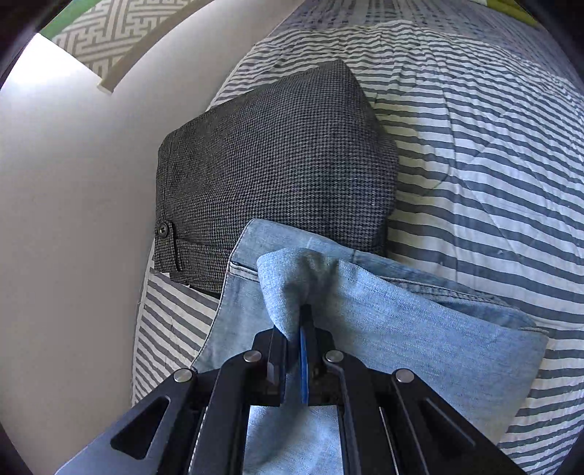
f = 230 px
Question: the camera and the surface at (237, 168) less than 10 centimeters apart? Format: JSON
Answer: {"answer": false}

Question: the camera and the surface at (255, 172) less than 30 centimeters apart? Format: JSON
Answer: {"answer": true}

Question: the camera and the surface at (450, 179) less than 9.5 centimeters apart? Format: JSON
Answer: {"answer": false}

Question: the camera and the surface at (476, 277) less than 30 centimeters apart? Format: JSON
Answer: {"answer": true}

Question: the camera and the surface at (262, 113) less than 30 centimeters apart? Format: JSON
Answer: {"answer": true}

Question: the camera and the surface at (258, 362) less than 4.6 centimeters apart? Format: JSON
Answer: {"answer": false}

